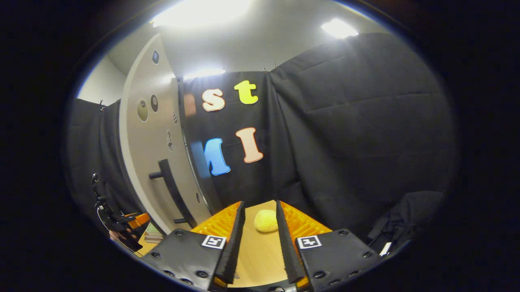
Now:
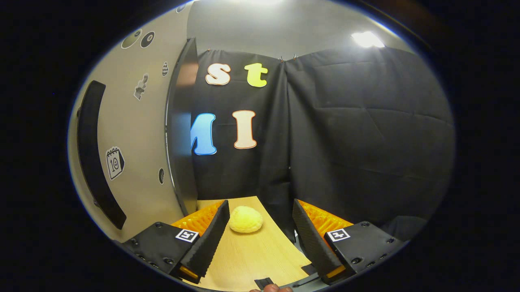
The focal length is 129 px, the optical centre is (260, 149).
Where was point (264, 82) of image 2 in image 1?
[255, 97]
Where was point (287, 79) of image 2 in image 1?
[275, 89]
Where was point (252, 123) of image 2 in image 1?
[255, 138]
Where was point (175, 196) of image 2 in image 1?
[209, 212]
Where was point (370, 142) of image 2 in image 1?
[361, 133]
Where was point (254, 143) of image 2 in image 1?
[261, 155]
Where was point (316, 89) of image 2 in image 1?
[302, 94]
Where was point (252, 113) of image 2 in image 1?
[253, 129]
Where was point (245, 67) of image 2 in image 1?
[235, 87]
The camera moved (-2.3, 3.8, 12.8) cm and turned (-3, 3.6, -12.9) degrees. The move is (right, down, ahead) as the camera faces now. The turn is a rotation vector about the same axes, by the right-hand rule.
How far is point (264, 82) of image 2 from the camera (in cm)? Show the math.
In image 1: (255, 97)
Lens distortion: too large to triangulate
Depth by eye ≈ 98.7 cm
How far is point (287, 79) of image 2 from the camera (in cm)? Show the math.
In image 1: (275, 89)
Lens distortion: too large to triangulate
Depth by eye ≈ 101.7 cm
